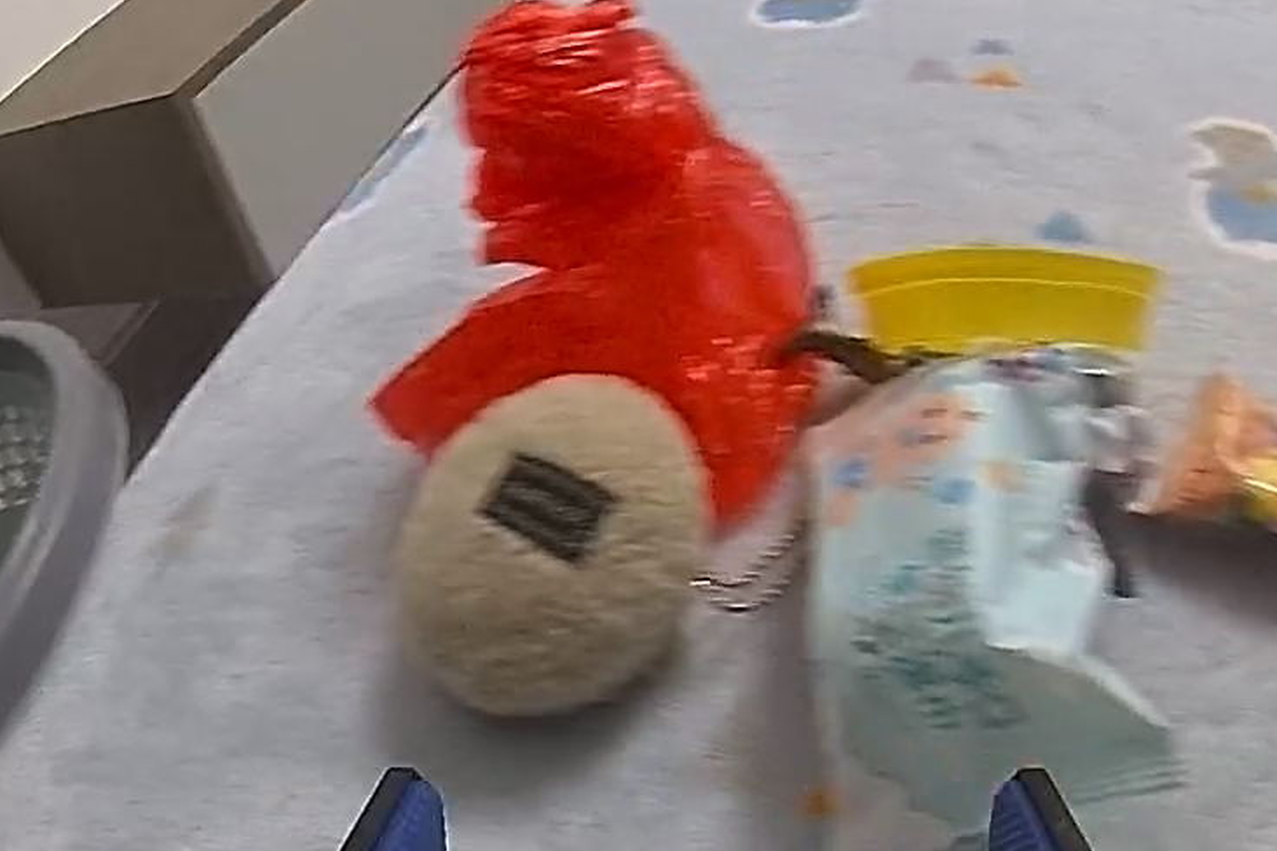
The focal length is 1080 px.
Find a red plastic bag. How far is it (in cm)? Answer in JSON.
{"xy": [667, 243], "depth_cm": 24.1}
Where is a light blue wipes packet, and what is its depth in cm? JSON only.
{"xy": [956, 574], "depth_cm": 17.6}
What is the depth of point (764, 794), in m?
0.21
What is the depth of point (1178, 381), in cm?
26.9
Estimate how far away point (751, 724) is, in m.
0.22
